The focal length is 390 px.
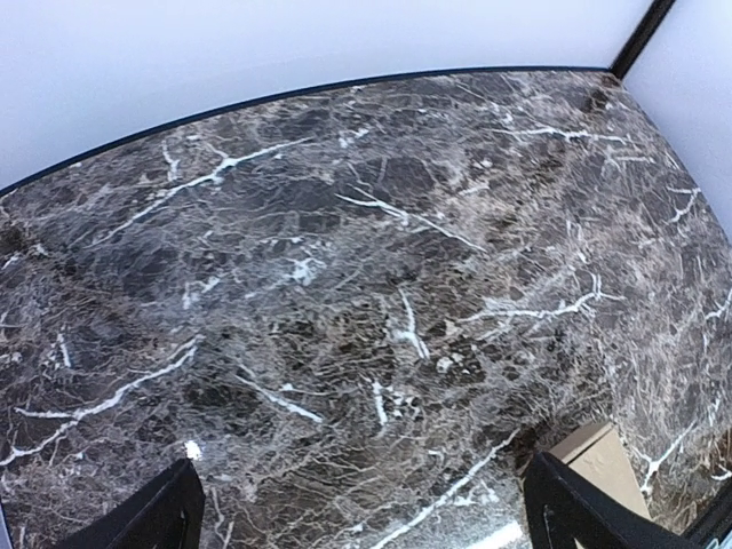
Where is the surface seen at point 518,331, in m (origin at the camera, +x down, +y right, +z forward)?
(0.056, 0.164, 0.372)

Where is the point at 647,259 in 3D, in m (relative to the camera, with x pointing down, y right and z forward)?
(-0.023, 0.393, 0.428)

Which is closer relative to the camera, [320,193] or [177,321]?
[177,321]

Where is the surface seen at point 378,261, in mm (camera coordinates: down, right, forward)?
(-15, 22, 388)

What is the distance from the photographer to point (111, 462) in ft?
0.94

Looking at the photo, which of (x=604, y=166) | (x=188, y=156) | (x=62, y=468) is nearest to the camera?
(x=62, y=468)

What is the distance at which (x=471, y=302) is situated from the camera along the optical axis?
38.0cm

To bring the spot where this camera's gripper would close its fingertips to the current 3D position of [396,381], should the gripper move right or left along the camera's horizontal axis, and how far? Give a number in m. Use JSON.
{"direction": "right", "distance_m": 0.034}

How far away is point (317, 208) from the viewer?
0.41 meters

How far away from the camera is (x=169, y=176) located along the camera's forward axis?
0.41 m

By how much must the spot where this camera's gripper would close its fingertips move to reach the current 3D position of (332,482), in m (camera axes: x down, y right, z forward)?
(0.121, -0.023, 0.210)

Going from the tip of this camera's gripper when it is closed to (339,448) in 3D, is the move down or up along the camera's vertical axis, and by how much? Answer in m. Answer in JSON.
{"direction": "down", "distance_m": 0.094}

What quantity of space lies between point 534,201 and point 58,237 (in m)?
0.57

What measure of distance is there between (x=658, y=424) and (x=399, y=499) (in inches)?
12.48

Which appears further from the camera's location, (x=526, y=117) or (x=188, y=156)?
(x=526, y=117)

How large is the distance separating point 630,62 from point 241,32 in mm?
762

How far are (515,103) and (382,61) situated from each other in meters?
0.20

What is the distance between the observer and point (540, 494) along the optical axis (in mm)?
81

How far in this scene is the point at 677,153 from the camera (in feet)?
1.90

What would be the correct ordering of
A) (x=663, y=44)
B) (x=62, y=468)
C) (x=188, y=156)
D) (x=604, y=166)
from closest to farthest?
(x=62, y=468)
(x=188, y=156)
(x=604, y=166)
(x=663, y=44)

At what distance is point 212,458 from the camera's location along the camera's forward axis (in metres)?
0.30

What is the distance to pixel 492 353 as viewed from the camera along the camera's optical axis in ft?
1.18

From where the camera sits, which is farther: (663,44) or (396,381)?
(663,44)

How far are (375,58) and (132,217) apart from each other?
0.38 metres

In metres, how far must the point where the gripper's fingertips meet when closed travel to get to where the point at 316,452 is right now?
0.24

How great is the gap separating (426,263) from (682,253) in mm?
415

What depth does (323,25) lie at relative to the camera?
16.41 inches
